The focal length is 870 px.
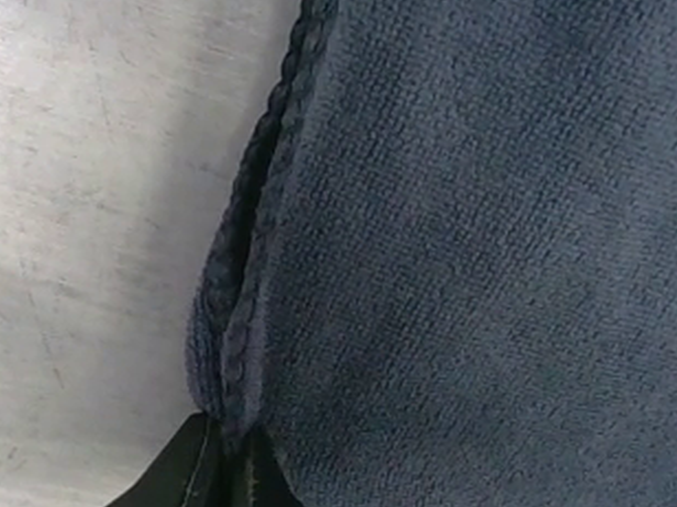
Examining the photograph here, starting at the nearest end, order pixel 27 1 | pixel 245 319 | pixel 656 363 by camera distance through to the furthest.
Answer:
1. pixel 27 1
2. pixel 245 319
3. pixel 656 363

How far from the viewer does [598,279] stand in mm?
150

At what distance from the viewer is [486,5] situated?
124 millimetres

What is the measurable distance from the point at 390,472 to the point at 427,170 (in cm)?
5.9

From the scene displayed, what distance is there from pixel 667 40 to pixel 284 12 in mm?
56

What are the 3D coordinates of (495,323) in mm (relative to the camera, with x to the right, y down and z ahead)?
(26, 12, 149)

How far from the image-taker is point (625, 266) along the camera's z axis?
150 mm

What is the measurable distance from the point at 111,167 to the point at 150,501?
1.90 inches

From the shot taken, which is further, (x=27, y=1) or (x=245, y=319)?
(x=245, y=319)

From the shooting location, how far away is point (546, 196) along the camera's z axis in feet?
0.46

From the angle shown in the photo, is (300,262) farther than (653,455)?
No

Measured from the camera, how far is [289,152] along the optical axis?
4.90 inches

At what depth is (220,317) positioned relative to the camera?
134 mm

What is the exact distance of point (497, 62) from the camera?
0.13 metres

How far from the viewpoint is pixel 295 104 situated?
122mm

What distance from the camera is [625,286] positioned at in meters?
0.15

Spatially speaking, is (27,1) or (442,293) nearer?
(27,1)

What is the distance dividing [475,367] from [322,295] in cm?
3.3

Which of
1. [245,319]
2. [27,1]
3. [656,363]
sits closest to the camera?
[27,1]

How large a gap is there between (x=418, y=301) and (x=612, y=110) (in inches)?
1.60

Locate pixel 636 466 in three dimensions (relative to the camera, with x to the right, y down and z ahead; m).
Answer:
(0.059, 0.042, 0.173)

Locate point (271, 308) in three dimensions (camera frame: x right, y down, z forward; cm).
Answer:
(-1.1, 0.9, 13.7)

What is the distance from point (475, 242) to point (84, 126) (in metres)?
0.06
